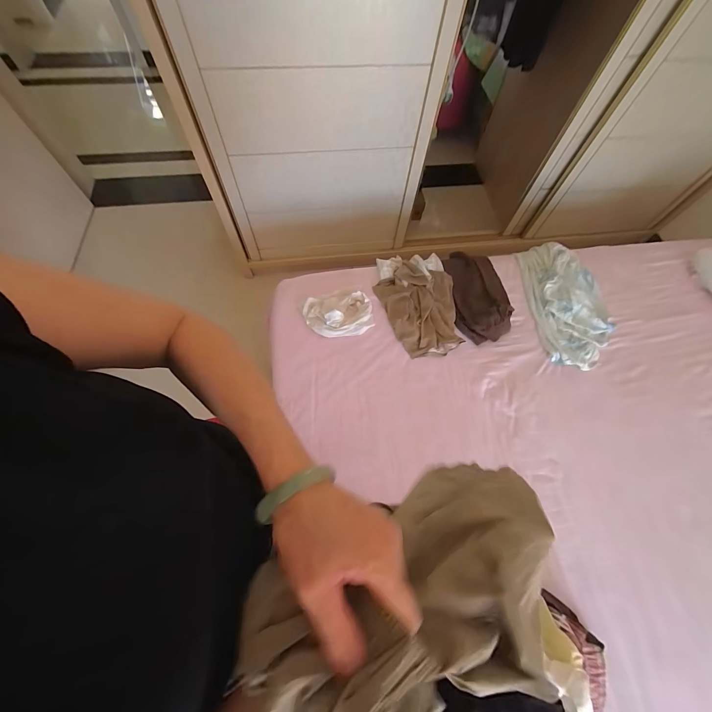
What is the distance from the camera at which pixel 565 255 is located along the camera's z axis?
46.32 inches

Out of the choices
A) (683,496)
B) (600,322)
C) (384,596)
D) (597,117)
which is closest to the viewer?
(384,596)

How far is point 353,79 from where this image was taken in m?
0.988

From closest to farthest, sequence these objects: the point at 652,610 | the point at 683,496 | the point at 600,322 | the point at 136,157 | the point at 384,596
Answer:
the point at 384,596
the point at 652,610
the point at 683,496
the point at 600,322
the point at 136,157

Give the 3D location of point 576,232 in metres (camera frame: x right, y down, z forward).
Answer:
(1.208, -0.678, 1.740)

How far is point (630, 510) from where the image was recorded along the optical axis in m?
0.847

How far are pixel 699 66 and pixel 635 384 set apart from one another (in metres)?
1.102

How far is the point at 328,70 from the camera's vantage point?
0.955 m

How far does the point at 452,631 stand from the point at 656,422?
1113 millimetres

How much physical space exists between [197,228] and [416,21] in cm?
158.8

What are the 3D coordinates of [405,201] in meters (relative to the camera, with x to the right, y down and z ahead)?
(0.215, -0.676, 1.384)

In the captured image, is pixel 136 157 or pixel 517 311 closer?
pixel 517 311

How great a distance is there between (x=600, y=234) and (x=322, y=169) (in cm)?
161.0

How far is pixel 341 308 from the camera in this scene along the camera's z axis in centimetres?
105.8

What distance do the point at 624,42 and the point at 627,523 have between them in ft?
4.838

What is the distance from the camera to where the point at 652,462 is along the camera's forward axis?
0.905 meters

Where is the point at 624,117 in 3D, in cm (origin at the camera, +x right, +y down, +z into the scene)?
(101.5, -90.2, 119.8)

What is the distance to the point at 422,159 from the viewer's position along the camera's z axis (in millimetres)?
1258

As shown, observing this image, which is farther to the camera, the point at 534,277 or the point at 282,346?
the point at 534,277

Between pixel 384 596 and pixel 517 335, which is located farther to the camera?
pixel 517 335

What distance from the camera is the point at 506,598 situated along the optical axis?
23.8cm

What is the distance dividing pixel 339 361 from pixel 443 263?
0.552m

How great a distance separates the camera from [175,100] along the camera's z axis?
0.976m
